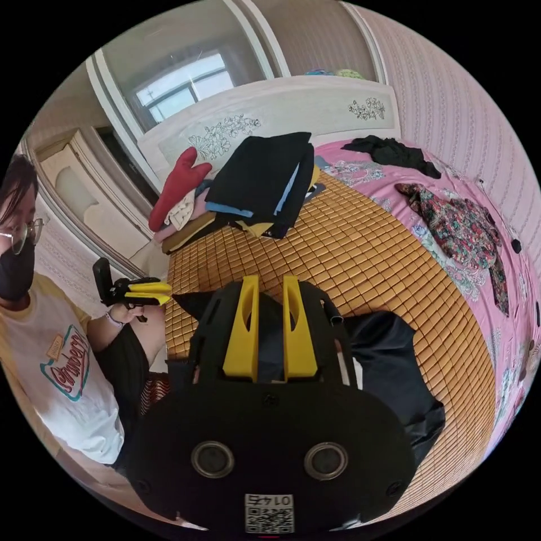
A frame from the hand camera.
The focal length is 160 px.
> Need depth of the spot at pixel (245, 368) from the camera. Give it in centimetres.
5.9
> Do you think the spot at pixel (351, 151) or the spot at pixel (286, 194) is closer to the camera?
spot at pixel (286, 194)
> How do the spot at pixel (386, 318) and the spot at pixel (315, 331) compare, which is closer to the camera?
spot at pixel (315, 331)
> Distance of the spot at pixel (218, 143) from the lens in centimetres?
62.4
> How much is the distance from the spot at pixel (140, 248) to the spot at pixel (218, 143) in centimetres?
227.6
> What distance is the spot at pixel (140, 248) from the camera at in centimetres?
201.6
